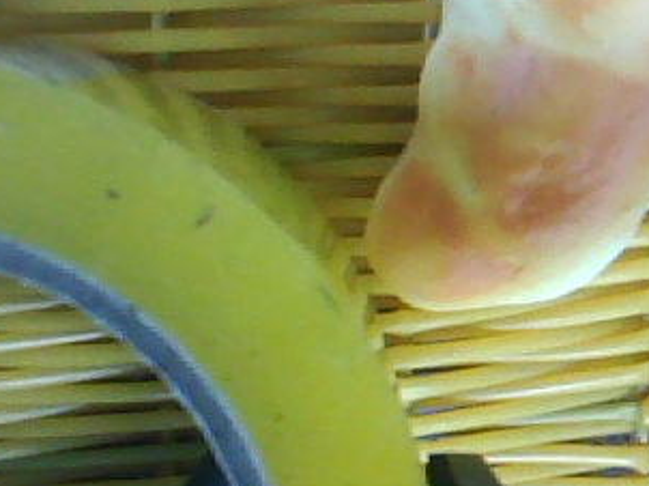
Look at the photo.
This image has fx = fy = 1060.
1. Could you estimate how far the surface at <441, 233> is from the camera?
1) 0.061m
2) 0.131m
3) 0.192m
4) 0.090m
2
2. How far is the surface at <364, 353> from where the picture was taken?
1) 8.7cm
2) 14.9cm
1
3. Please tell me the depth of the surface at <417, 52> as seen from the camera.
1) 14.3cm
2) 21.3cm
1
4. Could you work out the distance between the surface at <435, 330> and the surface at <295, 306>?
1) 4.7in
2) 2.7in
2
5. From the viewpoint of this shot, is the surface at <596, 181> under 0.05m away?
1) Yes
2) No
2
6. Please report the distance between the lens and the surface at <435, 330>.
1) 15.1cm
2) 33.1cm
1
